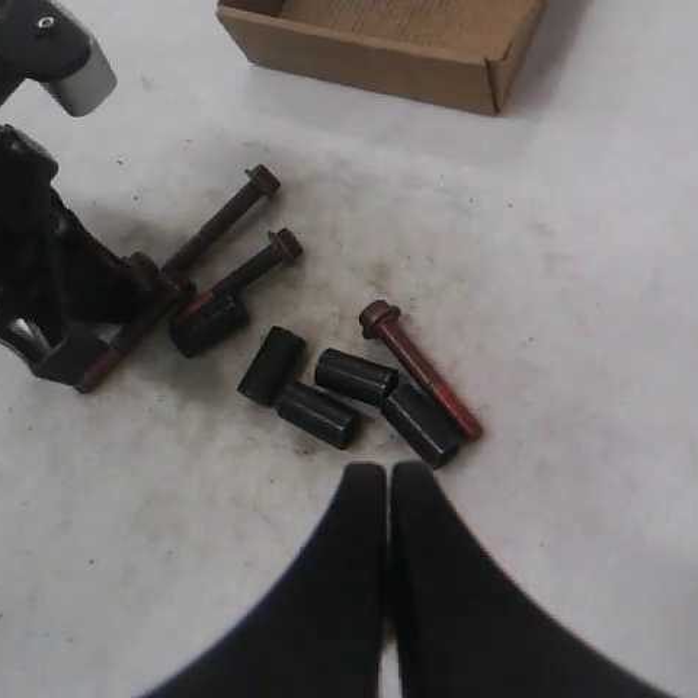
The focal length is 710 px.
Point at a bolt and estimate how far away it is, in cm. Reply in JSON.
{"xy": [420, 370], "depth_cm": 30.4}
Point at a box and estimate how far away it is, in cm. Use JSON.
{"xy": [403, 64], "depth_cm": 34.4}
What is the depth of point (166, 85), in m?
0.41
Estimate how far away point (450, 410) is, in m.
0.30
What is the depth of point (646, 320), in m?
0.30
